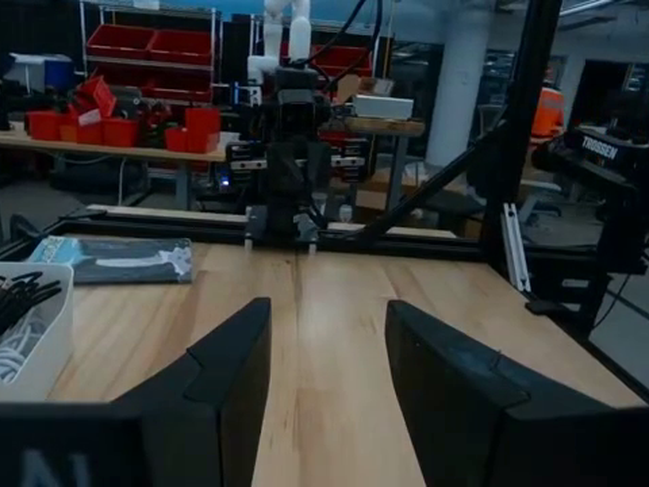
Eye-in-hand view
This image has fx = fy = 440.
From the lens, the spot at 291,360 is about 44.5 cm away.
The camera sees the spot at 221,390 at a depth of 6.1 cm.
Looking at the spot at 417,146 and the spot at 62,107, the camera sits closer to the spot at 62,107.
